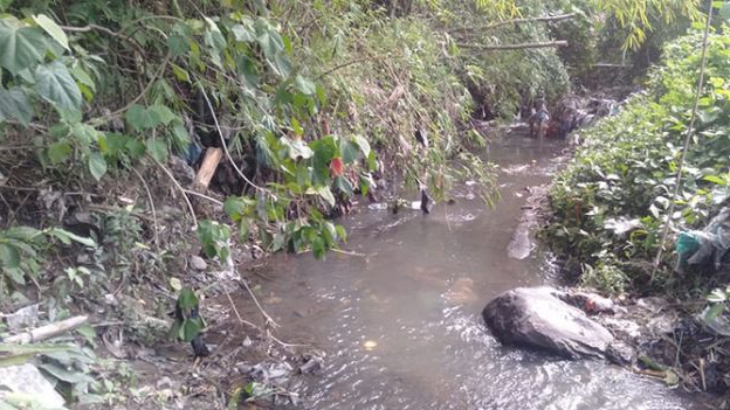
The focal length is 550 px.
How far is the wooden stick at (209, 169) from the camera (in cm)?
428.5
